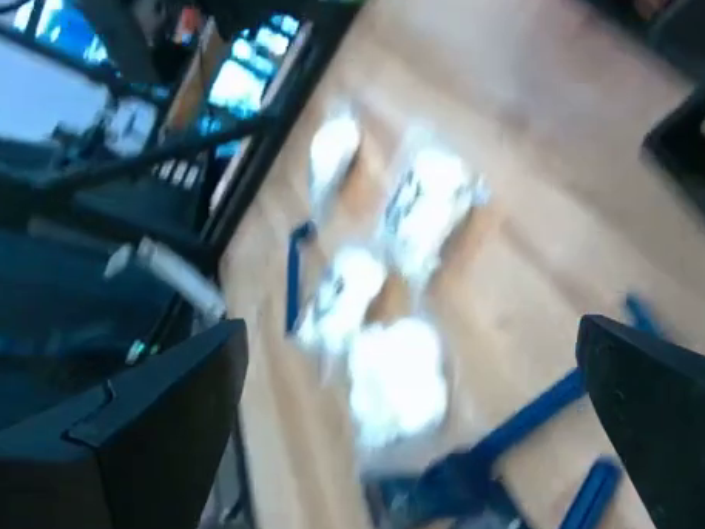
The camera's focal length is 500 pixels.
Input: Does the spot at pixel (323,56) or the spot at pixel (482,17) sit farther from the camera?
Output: spot at pixel (323,56)
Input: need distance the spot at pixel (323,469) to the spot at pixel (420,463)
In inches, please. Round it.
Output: 4
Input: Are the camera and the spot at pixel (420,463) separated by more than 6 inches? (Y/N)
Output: Y.
